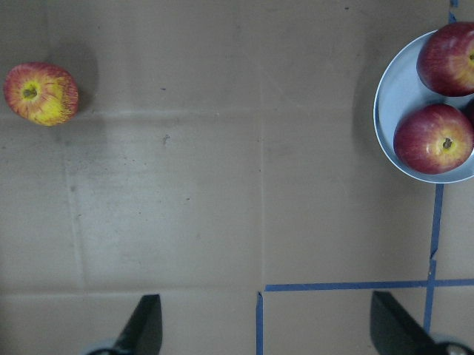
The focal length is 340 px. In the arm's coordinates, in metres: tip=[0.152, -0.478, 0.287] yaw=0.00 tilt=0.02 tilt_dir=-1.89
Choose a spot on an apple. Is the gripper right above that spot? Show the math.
Apple: at (40, 92)
Going straight down, the gripper lands at: (250, 196)
Gap right in the picture ≈ -0.224 m
Gap up in the picture ≈ 0.128 m
Picture right, in the arm's axes = (cos(yaw), sin(yaw)) = (cos(0.00), sin(0.00)) = (1.000, 0.000)
Picture up, in the arm's axes = (-sin(yaw), cos(yaw)) = (0.000, 1.000)
Move = gap right × picture right + gap up × picture up = -0.224 × (1.000, 0.000) + 0.128 × (0.000, 1.000) = (-0.224, 0.128) m
Goal = tip + move = (0.152, -0.478) + (-0.224, 0.128) = (-0.072, -0.350) m
Length of the move = √((-0.224)² + 0.128²) = 0.258 m
Lined up (within 0.02 m)? 0.258 ≥ 0.02, so no
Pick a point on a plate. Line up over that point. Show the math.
Plate: at (402, 94)
Going straight down, the gripper lands at: (250, 196)
Gap right in the picture ≈ 0.187 m
Gap up in the picture ≈ 0.126 m
Picture right, in the arm's axes = (cos(yaw), sin(yaw)) = (cos(0.00), sin(0.00)) = (1.000, 0.000)
Picture up, in the arm's axes = (-sin(yaw), cos(yaw)) = (0.000, 1.000)
Move = gap right × picture right + gap up × picture up = 0.187 × (1.000, 0.000) + 0.126 × (0.000, 1.000) = (0.187, 0.126) m
Goal = tip + move = (0.152, -0.478) + (0.187, 0.126) = (0.339, -0.352) m
Length of the move = √(0.187² + 0.126²) = 0.225 m
Lined up before the move (within 0.02 m)? 0.225 ≥ 0.02, so no
